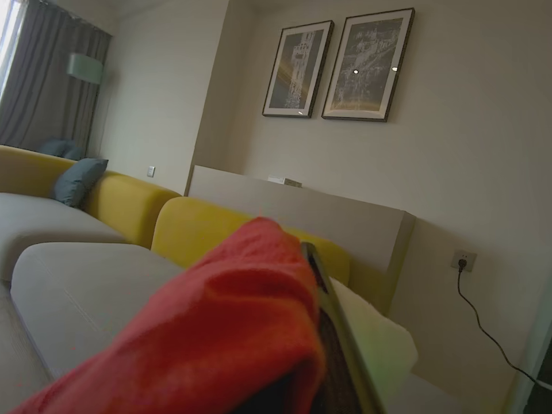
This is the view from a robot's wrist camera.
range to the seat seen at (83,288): 932 mm
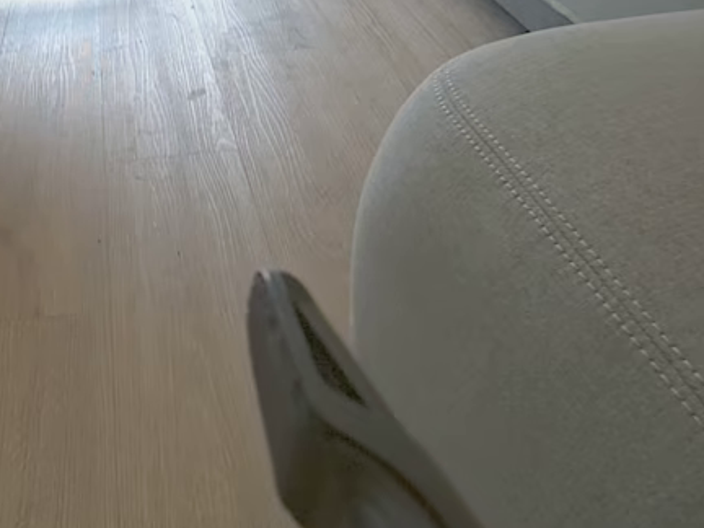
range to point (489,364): 418 mm
